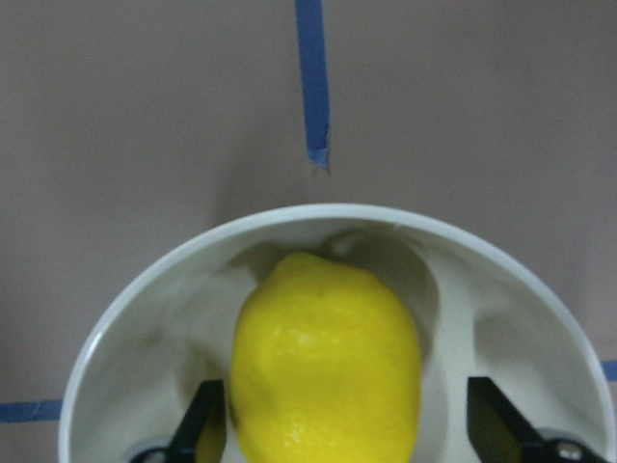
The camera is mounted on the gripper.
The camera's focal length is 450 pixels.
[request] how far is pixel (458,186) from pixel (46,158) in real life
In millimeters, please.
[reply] 166
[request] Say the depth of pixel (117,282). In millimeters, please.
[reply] 189
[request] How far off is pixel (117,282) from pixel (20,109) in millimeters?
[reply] 78
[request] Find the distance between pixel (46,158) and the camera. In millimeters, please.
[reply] 180
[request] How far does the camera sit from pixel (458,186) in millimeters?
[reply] 177
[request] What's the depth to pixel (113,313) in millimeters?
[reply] 168
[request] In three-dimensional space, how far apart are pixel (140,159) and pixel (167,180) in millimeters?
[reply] 13
